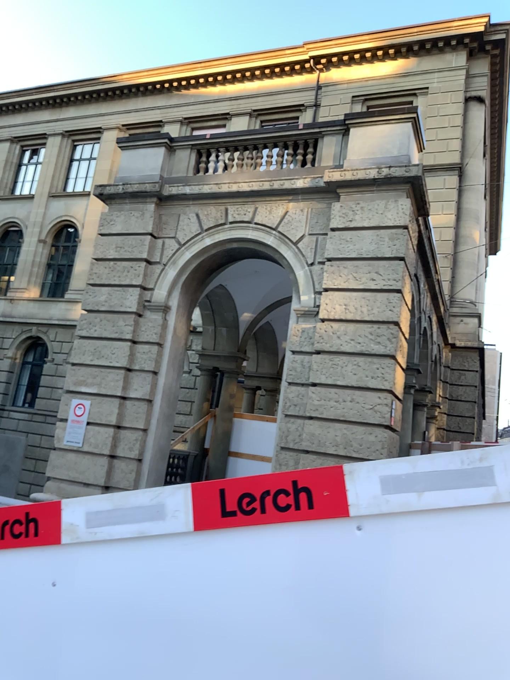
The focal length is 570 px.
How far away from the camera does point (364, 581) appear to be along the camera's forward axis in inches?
62.8

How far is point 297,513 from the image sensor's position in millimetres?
1695

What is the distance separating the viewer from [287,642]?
162 cm

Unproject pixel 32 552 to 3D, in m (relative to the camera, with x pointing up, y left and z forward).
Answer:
(-0.77, 0.78, 1.98)

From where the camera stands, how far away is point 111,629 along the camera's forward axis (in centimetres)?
182

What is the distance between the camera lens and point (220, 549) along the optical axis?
1757 millimetres

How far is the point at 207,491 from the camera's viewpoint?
1.81m

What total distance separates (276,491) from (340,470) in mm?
208

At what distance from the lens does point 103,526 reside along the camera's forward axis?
1.89m

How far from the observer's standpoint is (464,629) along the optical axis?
1.48 meters

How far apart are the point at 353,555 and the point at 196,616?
20.7 inches

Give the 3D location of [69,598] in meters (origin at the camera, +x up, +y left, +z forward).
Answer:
(-0.89, 0.62, 1.90)

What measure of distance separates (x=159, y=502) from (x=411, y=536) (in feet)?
2.60

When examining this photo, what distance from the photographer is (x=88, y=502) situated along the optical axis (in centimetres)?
194

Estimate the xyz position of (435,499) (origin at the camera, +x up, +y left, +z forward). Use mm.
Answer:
(-464, -505, 1575)
